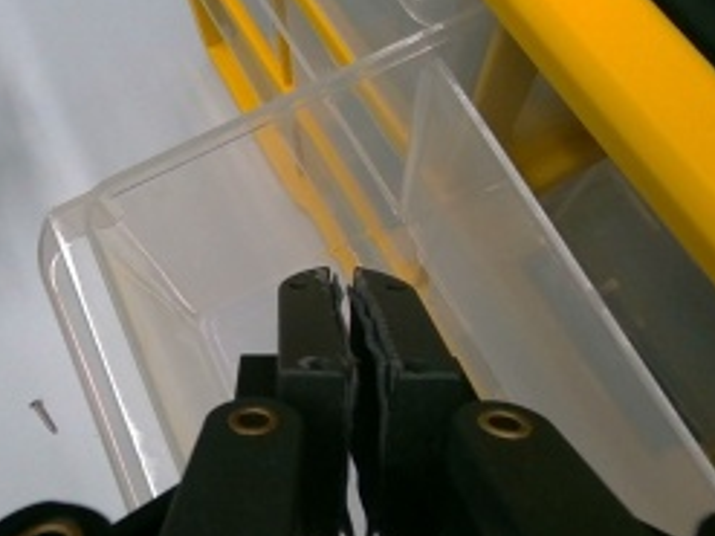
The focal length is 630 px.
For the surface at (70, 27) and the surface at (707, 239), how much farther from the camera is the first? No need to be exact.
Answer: about 384 mm
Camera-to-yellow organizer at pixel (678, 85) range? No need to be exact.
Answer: about 98 mm
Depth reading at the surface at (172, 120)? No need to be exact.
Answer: about 450 mm
